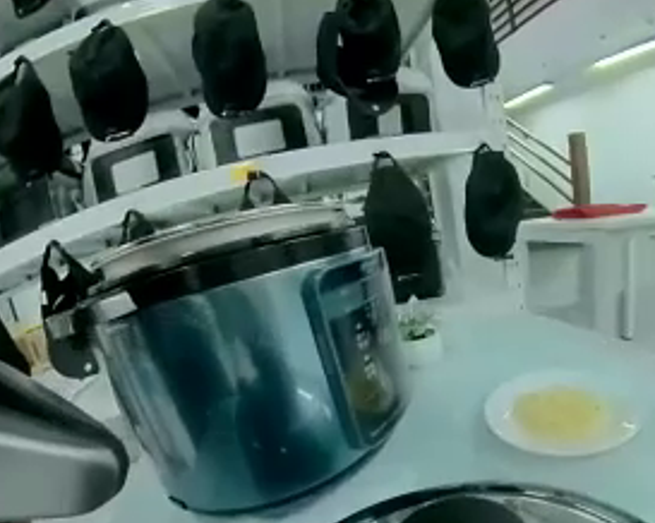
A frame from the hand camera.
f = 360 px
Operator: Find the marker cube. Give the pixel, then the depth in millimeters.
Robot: Can't see any marker cube
Operator: Please tell me the depth of the blue-grey pot seen at column 262, row 380 as seen from the camera. I need it in millimeters. Leave out the unit.
Robot: 227
